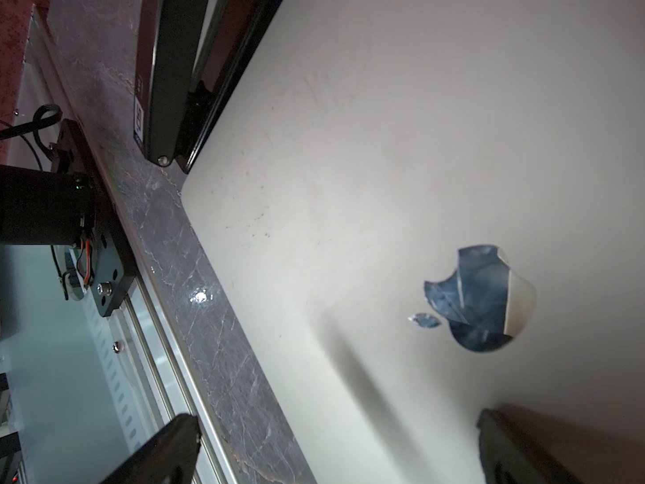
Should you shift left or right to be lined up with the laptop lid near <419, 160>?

right

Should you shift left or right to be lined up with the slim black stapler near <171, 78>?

left

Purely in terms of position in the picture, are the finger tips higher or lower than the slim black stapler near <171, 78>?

lower

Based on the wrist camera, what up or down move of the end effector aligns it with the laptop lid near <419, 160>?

2.7 inches up

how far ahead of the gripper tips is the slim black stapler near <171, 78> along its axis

approximately 4.5 inches

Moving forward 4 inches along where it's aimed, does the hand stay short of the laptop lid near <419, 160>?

no

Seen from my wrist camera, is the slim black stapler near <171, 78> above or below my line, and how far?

3.9 inches up

